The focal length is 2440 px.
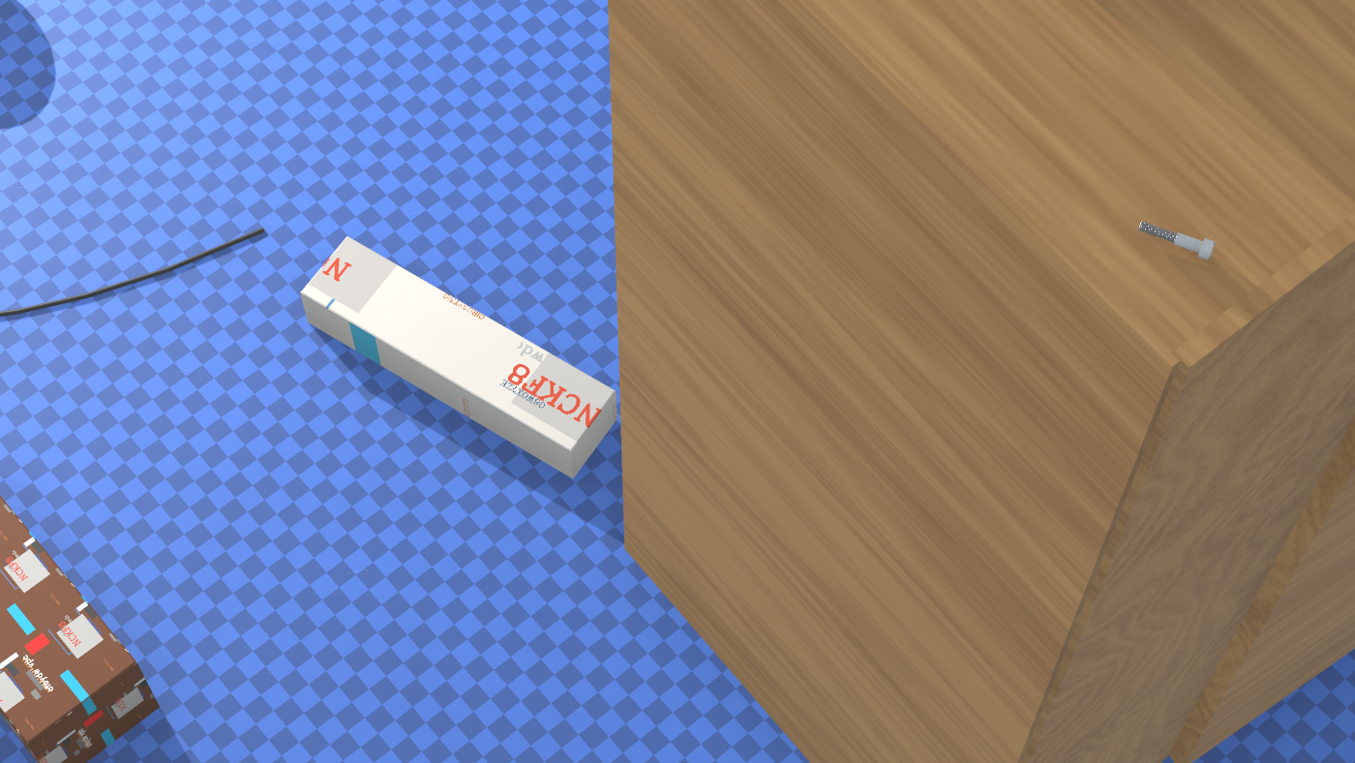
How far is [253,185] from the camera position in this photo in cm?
152.8

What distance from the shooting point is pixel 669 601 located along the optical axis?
1398mm

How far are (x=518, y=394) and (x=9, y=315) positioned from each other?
12.72 inches

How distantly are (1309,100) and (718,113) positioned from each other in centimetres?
23.0

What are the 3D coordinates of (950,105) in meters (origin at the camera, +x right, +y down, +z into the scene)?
(0.089, -0.090, 0.796)

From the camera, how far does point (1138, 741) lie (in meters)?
1.24

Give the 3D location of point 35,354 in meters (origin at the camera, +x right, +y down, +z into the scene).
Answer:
(-0.387, -0.016, 1.471)

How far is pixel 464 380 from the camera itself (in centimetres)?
142.2

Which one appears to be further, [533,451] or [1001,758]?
[533,451]

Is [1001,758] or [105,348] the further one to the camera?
[105,348]

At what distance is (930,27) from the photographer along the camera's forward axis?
81.1 cm

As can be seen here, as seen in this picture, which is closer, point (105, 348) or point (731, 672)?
point (731, 672)

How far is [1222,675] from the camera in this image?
4.051ft

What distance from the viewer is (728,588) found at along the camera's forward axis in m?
1.29

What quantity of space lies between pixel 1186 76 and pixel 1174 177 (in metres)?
0.04

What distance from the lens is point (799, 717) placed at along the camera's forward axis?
131.7 cm

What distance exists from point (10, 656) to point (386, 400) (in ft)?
0.90
